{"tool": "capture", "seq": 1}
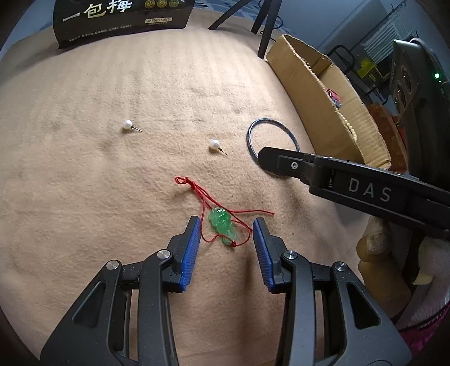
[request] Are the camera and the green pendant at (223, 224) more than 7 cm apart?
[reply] yes
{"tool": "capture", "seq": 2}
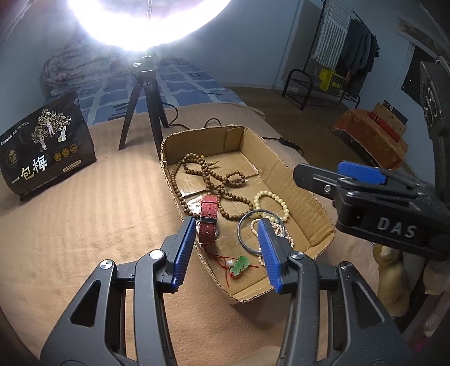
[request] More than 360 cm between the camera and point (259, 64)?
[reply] no
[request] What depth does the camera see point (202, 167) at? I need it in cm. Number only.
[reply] 30.2
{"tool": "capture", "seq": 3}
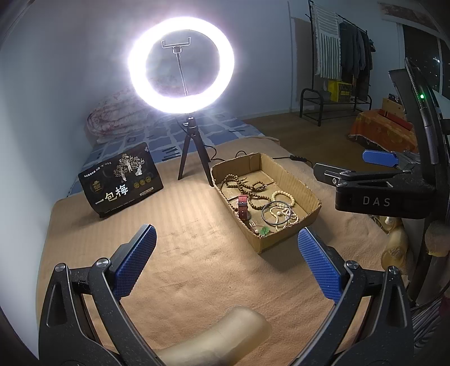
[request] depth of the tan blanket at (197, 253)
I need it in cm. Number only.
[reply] 33.2
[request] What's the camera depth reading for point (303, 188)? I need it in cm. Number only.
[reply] 38.3
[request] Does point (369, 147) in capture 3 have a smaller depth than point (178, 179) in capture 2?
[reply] no
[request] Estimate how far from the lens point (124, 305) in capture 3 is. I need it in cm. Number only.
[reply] 22.7
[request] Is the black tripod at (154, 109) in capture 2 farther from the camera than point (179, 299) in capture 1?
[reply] yes
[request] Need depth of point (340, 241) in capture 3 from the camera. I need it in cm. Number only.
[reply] 30.7
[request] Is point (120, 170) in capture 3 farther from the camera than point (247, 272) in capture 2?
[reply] yes
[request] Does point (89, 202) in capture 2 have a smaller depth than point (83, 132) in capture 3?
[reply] yes
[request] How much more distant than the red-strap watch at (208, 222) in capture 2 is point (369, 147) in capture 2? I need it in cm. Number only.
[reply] 88.5
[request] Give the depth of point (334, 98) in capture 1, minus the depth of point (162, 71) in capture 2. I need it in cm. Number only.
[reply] -63.2
